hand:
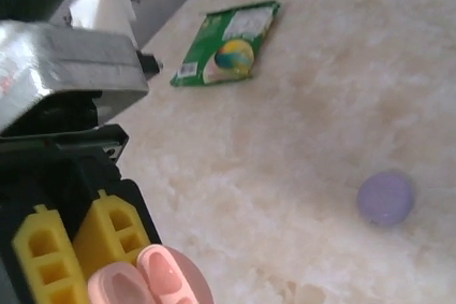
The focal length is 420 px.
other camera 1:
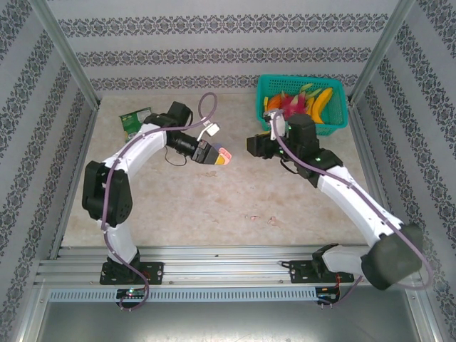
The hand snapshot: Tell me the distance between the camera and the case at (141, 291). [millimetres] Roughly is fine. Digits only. 170
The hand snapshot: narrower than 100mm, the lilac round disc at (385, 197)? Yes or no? Yes.
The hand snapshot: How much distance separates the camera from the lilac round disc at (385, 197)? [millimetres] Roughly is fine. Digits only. 373
